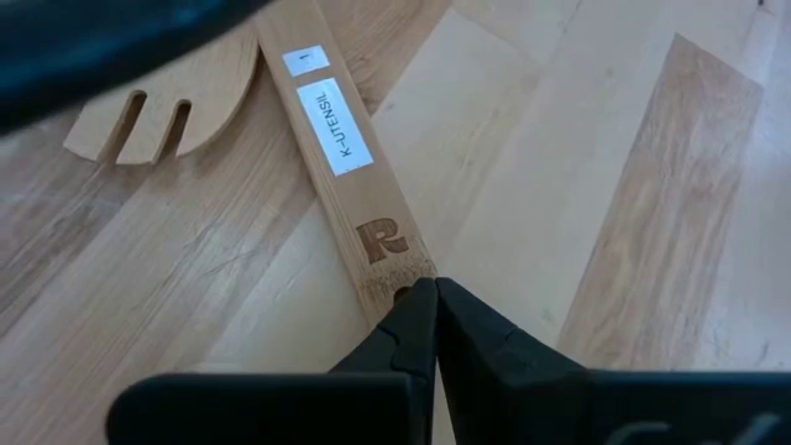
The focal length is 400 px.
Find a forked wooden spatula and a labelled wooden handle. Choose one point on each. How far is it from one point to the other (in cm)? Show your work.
Forked wooden spatula: pixel (204, 80), depth ≈ 11.9 cm
Labelled wooden handle: pixel (386, 257), depth ≈ 11.3 cm
Gap in the image plane ≈ 7.6 cm
Depth gap = 11.9 − 11.3 = 0.6 cm
Straight-line distance = √(gap in the image plane² + depth gap²) = √(7.6² + 0.6²) = 7.6 cm
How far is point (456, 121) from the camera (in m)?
0.138
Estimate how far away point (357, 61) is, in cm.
13.6
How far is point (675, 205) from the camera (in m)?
0.146
